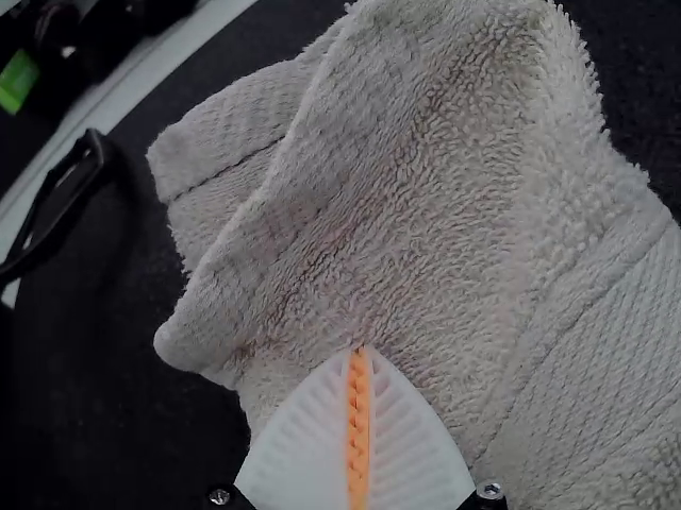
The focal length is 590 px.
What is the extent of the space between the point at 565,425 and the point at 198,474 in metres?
0.107

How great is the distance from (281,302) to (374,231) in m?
0.031

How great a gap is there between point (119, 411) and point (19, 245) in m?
0.325

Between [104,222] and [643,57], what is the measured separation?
0.287 meters

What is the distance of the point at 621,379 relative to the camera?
104mm

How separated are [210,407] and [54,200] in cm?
31.7

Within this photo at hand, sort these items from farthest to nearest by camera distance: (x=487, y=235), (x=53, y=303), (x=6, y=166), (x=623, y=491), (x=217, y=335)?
1. (x=6, y=166)
2. (x=53, y=303)
3. (x=217, y=335)
4. (x=487, y=235)
5. (x=623, y=491)

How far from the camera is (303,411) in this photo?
0.111 m

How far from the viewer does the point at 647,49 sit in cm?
14.3

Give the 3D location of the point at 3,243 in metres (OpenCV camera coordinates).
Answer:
(-0.368, -0.024, 0.525)

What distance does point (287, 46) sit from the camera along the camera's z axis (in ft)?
0.956

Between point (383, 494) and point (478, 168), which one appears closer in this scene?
point (383, 494)

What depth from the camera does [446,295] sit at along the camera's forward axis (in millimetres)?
126

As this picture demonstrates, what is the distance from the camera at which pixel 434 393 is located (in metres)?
0.120

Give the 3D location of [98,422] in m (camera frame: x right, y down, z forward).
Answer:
(-0.100, 0.063, 0.209)

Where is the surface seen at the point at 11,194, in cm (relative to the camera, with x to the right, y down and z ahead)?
(-44.1, -9.3, 64.4)

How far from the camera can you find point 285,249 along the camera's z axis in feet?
0.441

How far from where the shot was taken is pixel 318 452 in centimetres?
10.3

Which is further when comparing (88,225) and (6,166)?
(6,166)

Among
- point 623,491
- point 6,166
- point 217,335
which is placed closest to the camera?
point 623,491

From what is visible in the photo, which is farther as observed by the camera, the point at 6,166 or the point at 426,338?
the point at 6,166

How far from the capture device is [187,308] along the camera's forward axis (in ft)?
0.458
